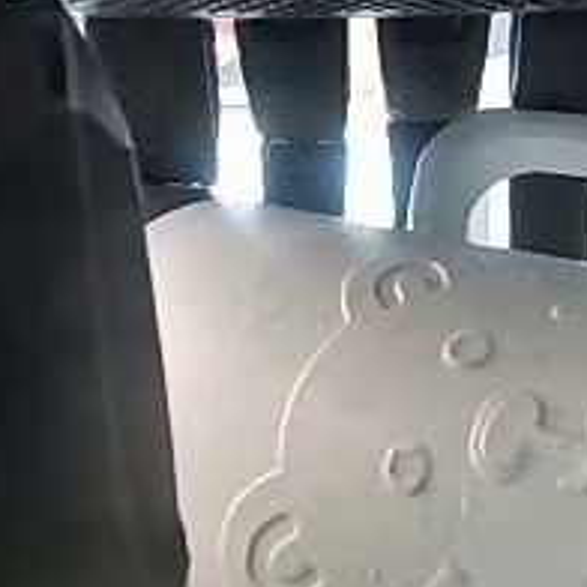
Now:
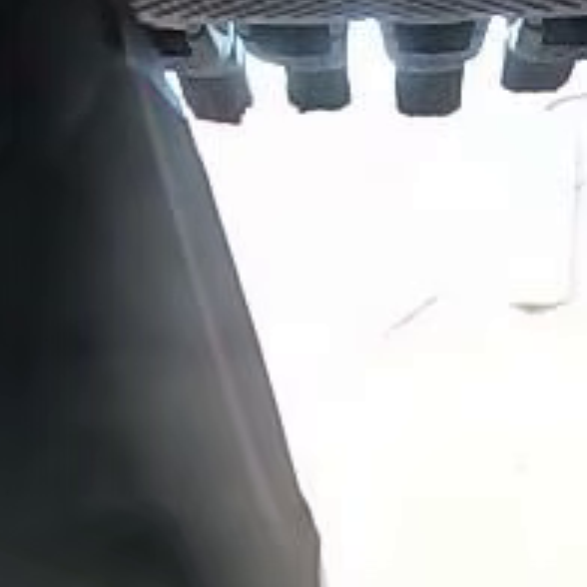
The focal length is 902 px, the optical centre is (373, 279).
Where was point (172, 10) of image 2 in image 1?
on the gripper
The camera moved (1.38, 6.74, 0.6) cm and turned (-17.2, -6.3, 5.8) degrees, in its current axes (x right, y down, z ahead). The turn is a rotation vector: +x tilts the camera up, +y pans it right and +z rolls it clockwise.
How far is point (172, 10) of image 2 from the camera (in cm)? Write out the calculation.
Match in image 1: it moves with the camera, so can't triangulate
Depth: about 8.6 cm
